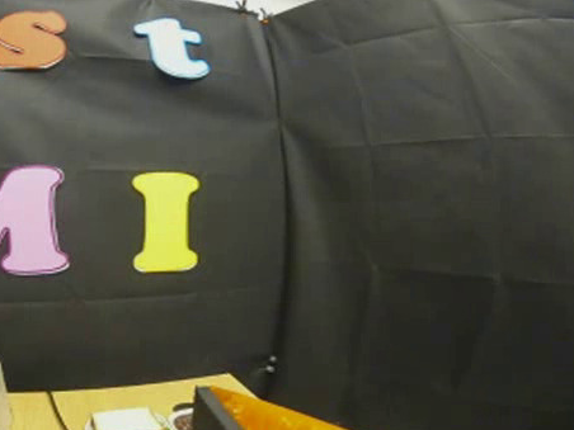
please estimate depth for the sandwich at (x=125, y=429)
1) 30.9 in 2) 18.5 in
2
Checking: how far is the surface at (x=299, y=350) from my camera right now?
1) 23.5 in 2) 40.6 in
2
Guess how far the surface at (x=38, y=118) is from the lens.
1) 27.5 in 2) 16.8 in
1
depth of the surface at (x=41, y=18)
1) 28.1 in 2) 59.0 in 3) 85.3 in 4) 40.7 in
1
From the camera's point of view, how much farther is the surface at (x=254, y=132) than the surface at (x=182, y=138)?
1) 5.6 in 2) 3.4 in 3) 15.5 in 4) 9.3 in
1
